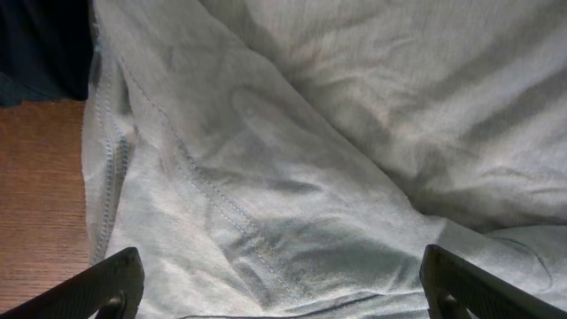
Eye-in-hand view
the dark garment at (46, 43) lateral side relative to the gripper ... left
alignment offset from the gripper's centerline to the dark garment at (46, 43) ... left by 83 millimeters / up by 65 millimeters
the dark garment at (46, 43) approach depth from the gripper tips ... 37 millimeters
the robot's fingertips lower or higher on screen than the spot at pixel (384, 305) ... higher
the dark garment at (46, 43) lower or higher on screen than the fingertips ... higher
